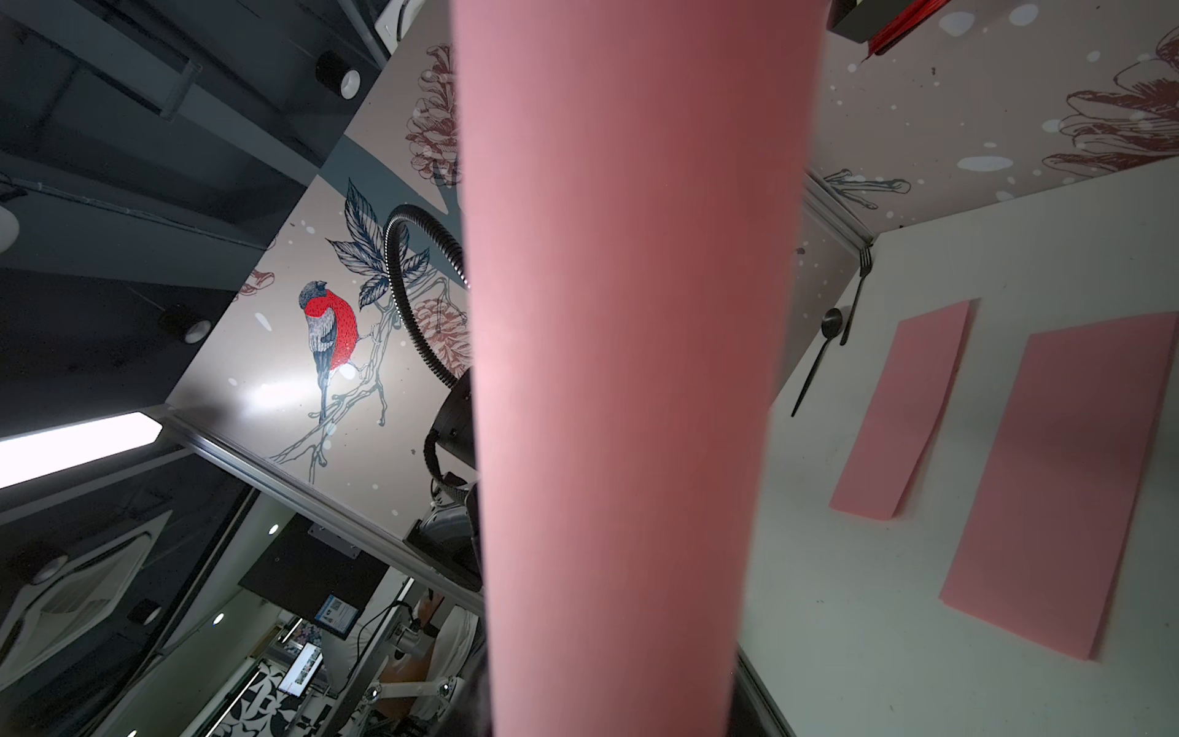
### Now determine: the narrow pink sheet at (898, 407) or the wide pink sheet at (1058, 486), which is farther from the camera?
That's the narrow pink sheet.

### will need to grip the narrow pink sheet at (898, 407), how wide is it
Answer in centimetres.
Just about 9.5 cm.

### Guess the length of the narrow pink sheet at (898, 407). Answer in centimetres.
About 30.6 cm, I think.

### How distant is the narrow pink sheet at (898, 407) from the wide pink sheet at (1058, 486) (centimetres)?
Looks like 19.3 cm.

